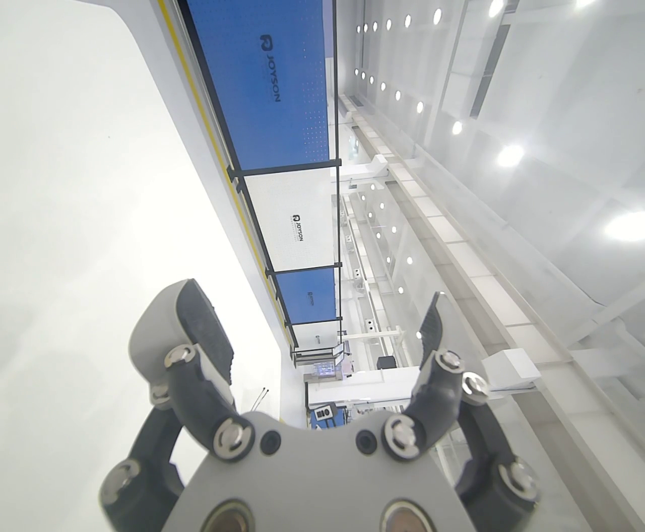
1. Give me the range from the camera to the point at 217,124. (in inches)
81.6
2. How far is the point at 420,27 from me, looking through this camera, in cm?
443.3
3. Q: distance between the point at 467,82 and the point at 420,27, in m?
2.128
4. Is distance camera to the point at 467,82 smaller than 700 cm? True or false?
True.
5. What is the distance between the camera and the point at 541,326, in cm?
283.2
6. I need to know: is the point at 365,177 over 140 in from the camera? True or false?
True.
